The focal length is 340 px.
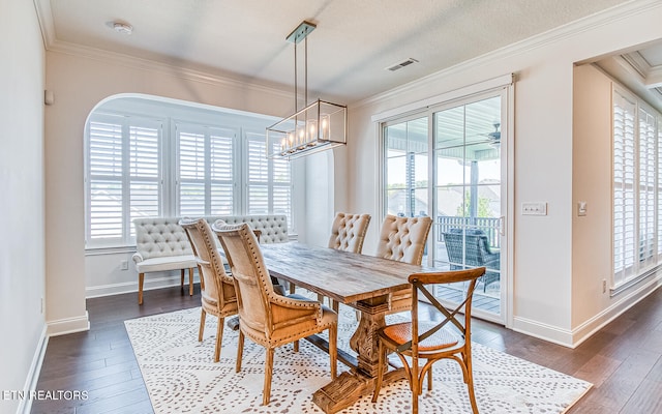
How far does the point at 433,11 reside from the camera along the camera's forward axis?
263 cm

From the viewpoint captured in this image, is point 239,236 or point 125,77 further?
point 125,77

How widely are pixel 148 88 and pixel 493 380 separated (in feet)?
13.5

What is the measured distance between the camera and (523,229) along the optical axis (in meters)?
3.14

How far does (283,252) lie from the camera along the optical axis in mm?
3248

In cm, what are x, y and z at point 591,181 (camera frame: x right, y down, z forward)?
(236, -23, 305)

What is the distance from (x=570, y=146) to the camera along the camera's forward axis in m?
2.82

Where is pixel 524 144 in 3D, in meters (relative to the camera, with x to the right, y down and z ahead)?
(1.80, -0.58, 3.13)

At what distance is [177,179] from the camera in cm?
500

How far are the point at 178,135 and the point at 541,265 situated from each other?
4.86 m

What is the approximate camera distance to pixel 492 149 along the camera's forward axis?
3438 mm

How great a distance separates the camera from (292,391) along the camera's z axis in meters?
2.11

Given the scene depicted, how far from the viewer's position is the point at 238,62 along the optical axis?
362 centimetres

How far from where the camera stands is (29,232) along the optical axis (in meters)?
2.28

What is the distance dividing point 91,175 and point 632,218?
6.62 metres

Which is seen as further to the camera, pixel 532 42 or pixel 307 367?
pixel 532 42

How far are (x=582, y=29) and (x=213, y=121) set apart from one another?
4.64 m

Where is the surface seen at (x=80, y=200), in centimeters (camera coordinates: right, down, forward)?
(-240, -6, 322)

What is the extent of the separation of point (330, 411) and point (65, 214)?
2.97m

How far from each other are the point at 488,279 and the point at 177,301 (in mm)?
3582

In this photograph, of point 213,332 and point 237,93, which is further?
point 237,93

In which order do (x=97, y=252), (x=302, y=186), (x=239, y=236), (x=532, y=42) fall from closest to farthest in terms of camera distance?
1. (x=239, y=236)
2. (x=532, y=42)
3. (x=97, y=252)
4. (x=302, y=186)

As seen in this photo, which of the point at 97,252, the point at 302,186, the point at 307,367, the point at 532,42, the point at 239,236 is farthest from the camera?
the point at 302,186
